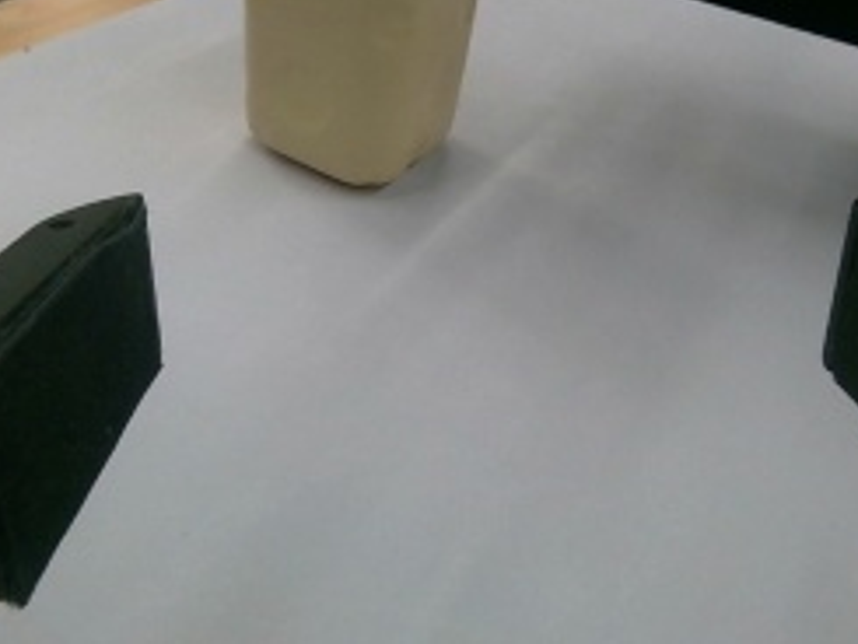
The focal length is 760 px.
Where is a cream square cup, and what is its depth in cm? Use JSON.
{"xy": [362, 33], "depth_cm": 29.7}
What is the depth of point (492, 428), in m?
0.257
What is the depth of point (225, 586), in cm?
20.5
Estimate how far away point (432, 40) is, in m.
0.316
